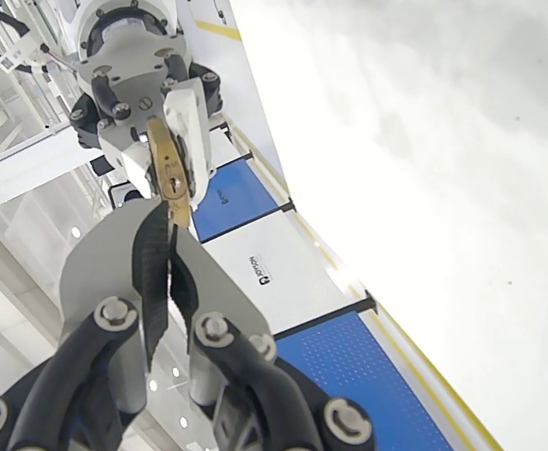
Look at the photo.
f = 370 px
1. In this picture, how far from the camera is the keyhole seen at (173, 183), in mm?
159 mm
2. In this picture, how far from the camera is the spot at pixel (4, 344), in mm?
3581 mm
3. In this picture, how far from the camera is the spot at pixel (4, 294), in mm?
3475 mm
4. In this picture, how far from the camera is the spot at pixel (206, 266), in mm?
110 mm
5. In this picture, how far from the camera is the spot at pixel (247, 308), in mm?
98 mm
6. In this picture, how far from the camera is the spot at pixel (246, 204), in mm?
4142 mm
